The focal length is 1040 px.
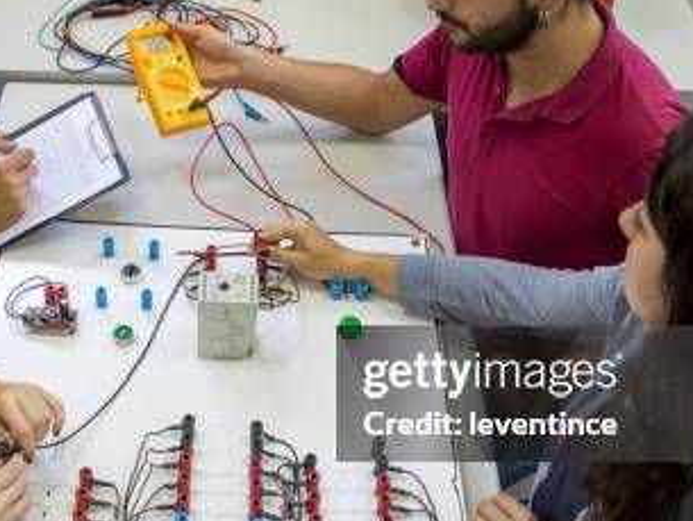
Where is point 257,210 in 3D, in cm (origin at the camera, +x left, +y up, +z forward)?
(14, 8, 163)

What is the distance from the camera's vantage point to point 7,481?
3.76 ft

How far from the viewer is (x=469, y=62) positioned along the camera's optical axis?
1.68m

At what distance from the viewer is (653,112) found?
151 cm

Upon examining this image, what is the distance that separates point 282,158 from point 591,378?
2.14 ft

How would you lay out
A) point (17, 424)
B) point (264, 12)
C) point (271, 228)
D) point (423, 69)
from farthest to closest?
point (264, 12) → point (423, 69) → point (271, 228) → point (17, 424)

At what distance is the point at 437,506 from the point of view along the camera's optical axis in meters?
1.25

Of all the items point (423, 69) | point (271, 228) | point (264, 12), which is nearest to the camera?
point (271, 228)

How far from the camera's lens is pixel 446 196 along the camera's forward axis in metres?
1.73

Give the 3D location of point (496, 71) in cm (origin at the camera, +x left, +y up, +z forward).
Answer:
(-23, 29, 162)

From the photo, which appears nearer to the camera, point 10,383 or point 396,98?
point 10,383

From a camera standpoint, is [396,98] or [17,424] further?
[396,98]

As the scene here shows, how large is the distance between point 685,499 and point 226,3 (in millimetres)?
1407

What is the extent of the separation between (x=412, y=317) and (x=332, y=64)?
1.86ft

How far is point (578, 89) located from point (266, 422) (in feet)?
2.11

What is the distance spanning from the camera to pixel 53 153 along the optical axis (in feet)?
5.33

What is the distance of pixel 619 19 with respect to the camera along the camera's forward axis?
2167 millimetres

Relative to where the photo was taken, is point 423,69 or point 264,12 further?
point 264,12

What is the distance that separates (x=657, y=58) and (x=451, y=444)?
106cm

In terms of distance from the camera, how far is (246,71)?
1791 millimetres

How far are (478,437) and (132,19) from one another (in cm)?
114

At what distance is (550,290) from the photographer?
1422mm

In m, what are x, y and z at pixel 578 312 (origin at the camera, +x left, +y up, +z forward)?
(-0.30, -0.07, 1.40)
